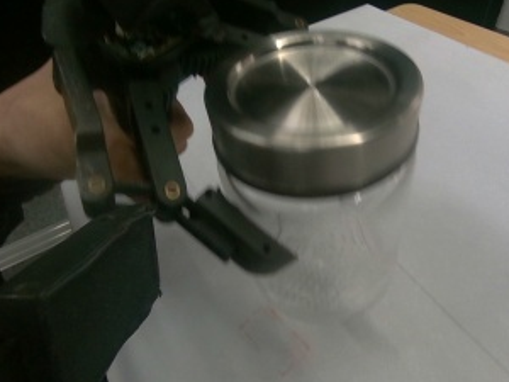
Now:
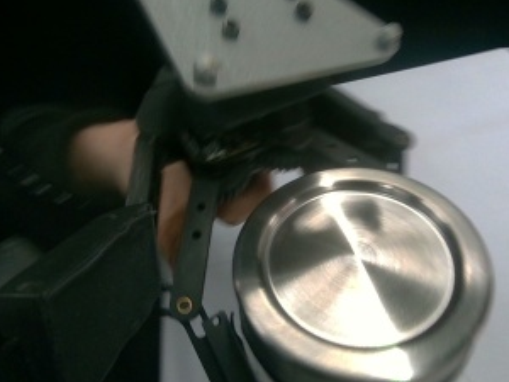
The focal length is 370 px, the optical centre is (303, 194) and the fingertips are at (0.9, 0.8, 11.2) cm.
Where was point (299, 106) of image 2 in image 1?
out of view
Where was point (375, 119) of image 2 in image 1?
[272, 6]
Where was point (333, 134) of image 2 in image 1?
[240, 27]
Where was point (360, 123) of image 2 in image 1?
[260, 11]
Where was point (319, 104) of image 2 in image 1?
[217, 2]
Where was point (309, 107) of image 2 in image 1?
[210, 3]
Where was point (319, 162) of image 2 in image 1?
[238, 50]
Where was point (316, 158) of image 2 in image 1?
[234, 49]
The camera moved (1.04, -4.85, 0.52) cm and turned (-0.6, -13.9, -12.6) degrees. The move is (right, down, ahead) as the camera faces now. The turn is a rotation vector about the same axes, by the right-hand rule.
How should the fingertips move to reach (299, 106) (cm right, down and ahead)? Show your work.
Match in image 1: out of view, so can't triangulate
Depth ≈ 13.6 cm
Right of the camera = (x − centre x) × depth / focal length = (299 − 303) × 13.6 / 370 = -0.1 cm
Down from the camera = (y − centre y) × depth / focal length = (106 − 194) × 13.6 / 370 = -3.2 cm
From the fingertips = (right, down, depth) − fingertips = (-0.1, -3.2, 13.6) − (0.9, 0.8, 11.2) = (-1.0, -4.0, 2.4) cm
Between the fingers? no
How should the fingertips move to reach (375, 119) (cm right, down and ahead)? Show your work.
Match in image 1: (272, 6)
Lens distortion: small
With the camera's turn undone = (272, 6) rotated by (0.6, 13.9, 12.6) degrees = (405, 4)
Parallax in y = 4 − 119 = -115 px
Pixels from centre = 4 − 194 = -190 px
Depth = (focal length × move down − pixels from centre × move ahead) / parallax = (370 × (-4.85) − (-190) × 0.52) / (-115) = (-1794.5 − (-98.8)) / (-115) = -1695.7 / (-115) = 14.7 cm
Right of the camera = (x − centre x) × depth / focal length = (375 − 303) × 14.7 / 370 = 2.9 cm
Down from the camera = (y − centre y) × depth / focal length = (119 − 194) × 14.7 / 370 = -3.0 cm
From the fingertips = (right, down, depth) − fingertips = (2.9, -3.0, 14.7) − (0.9, 0.8, 11.2) = (2.0, -3.8, 3.5) cm
Between the fingers? no
